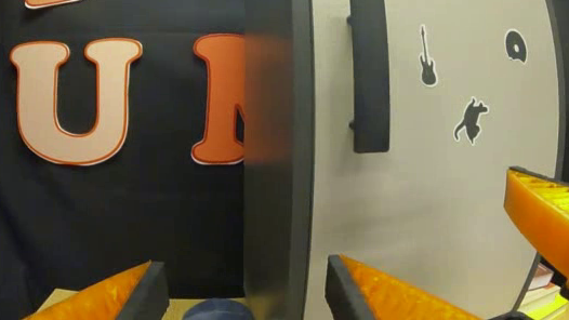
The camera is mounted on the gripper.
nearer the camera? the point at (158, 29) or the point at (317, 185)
point at (317, 185)
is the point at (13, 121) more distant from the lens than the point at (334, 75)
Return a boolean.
True
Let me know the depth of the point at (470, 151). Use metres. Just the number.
0.292
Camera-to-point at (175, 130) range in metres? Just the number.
0.636
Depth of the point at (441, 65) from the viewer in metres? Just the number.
0.272
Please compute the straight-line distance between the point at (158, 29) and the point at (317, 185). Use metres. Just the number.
0.538
